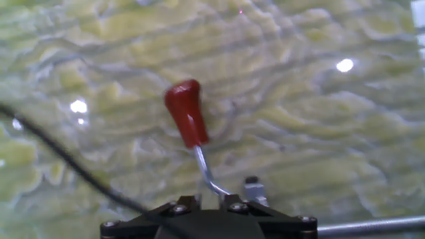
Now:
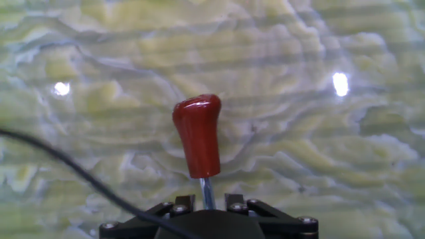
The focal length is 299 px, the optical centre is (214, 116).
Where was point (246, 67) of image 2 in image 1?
[219, 54]
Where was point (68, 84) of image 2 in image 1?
[79, 90]
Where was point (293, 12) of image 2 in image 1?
[250, 3]
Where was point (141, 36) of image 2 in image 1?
[131, 43]
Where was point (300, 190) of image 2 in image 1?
[281, 148]
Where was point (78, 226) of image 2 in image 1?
[105, 204]
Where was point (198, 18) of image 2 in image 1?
[175, 20]
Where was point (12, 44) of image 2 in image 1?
[32, 64]
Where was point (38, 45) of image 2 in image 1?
[51, 62]
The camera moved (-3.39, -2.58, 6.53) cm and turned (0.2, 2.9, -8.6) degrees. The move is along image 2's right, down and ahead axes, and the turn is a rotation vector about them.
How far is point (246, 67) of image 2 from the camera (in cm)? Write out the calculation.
Same point in image 1: (219, 54)
Lens distortion: small
Without the rotation = (219, 54) rotated by (-0.2, -2.9, 8.6) degrees = (213, 55)
Parallax in x = 213 - 246 = -33 px
Pixels from centre = 213 - 214 = -1 px
Depth = (focal length × move right - pixels from centre × move ahead) / parallax = (299 × (-3.39) - (-1) × 6.53) / (-33) = (-1013.61 - (-6.53)) / (-33) = -1007.08 / (-33) = 30.5 cm
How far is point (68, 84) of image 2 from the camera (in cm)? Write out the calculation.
Same point in image 1: (79, 90)
Lens distortion: small
Without the rotation = (79, 90) rotated by (-0.2, -2.9, 8.6) degrees = (66, 69)
Parallax in y = 69 - 84 = -15 px
Pixels from centre = 69 - 116 = -47 px
Depth = (focal length × move down - pixels from centre × move ahead) / parallax = (299 × (-2.58) - (-47) × 6.53) / (-15) = (-771.42 - (-306.91)) / (-15) = -464.51 / (-15) = 31.0 cm
